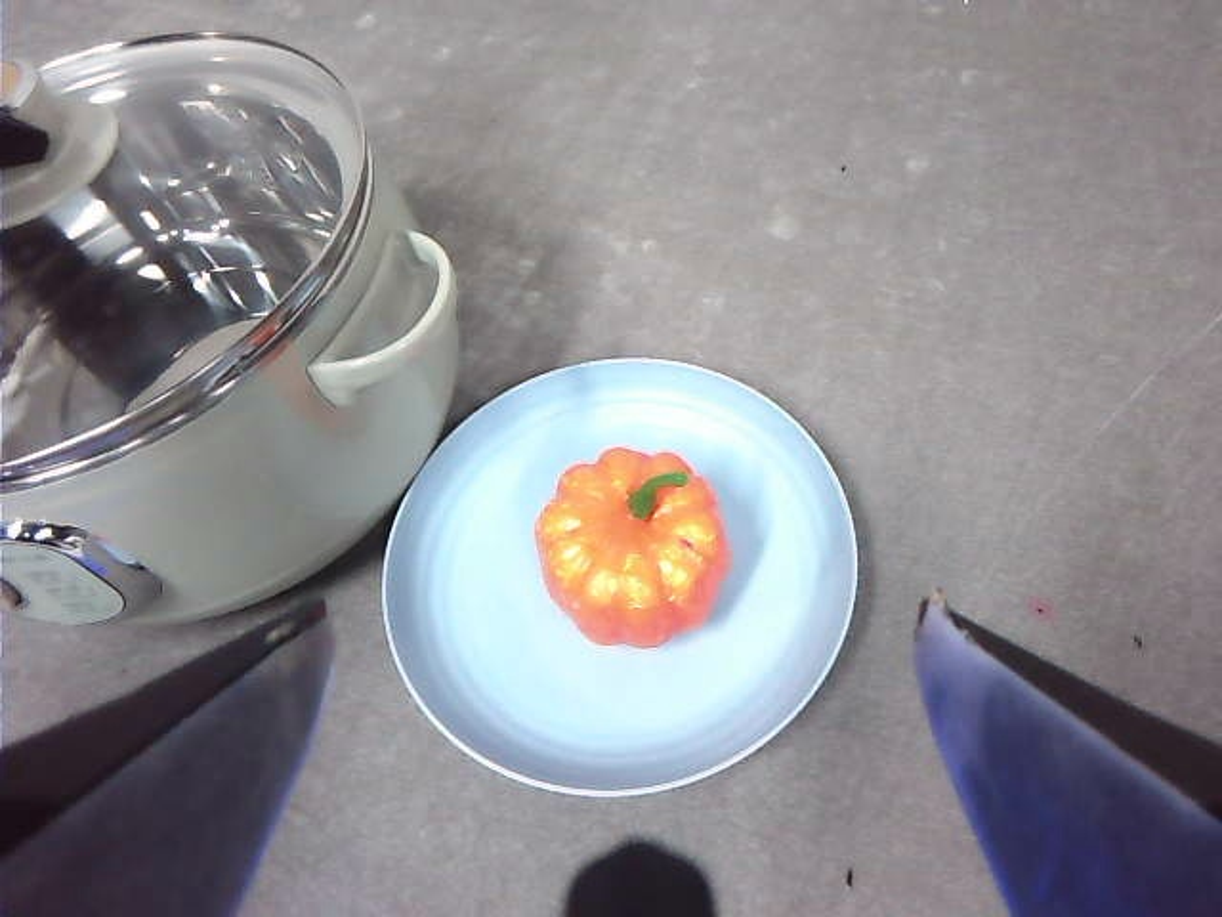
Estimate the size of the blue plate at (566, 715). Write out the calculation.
Physical size: about 19.5 cm
Edge pixels: (384, 576), (854, 576)
Size in the image = 854 - 384 = 470 px
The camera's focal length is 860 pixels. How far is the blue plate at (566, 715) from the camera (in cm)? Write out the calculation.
Distance = focal length * physical size / size in the image = 860 * 19.5 / 470 = 35.7 cm
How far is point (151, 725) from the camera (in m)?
0.088
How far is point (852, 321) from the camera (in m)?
0.437
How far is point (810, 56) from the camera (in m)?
0.547
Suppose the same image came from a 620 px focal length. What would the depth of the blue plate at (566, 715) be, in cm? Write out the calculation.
Distance = focal length * physical size / size in the image = 620 * 19.5 / 470 = 25.7 cm
